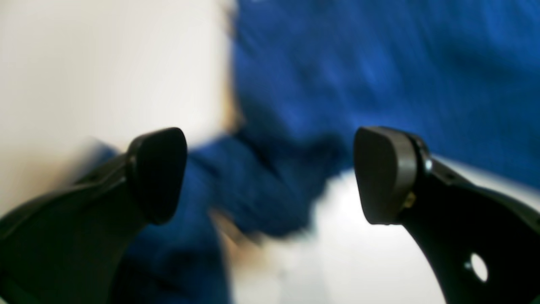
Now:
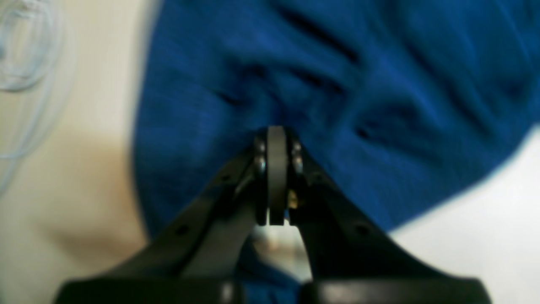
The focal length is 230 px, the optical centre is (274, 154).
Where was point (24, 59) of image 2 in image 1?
out of view
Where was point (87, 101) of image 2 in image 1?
out of view
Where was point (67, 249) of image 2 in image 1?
out of view
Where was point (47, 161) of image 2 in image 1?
out of view
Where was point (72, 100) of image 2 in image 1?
out of view
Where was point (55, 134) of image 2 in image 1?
out of view
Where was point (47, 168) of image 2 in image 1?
out of view
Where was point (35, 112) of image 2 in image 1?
out of view
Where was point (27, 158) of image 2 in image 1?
out of view
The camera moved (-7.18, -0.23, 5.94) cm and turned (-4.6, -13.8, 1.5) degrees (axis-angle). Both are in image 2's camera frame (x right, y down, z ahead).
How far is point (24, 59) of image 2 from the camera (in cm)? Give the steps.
Same point in image 1: out of view, so can't triangulate
Estimated depth ~ 20.9 cm
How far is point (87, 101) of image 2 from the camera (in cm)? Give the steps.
Same point in image 1: out of view, so can't triangulate
Estimated depth ~ 19.0 cm
